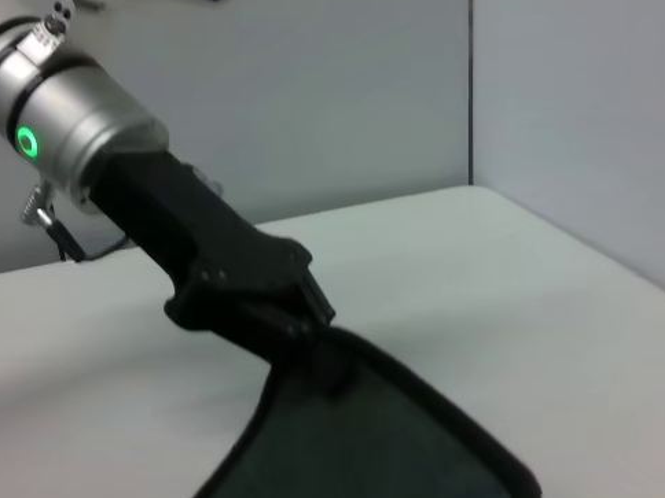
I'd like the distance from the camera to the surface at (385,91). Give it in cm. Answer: 76.0 centimeters or so.
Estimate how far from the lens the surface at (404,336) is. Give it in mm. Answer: Maybe 540 millimeters.
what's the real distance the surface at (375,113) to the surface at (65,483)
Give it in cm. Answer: roughly 45.2 centimeters
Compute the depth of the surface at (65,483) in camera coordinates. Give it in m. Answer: Depth: 0.432 meters.
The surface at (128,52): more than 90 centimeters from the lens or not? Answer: No.
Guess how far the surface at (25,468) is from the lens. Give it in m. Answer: 0.444 meters.
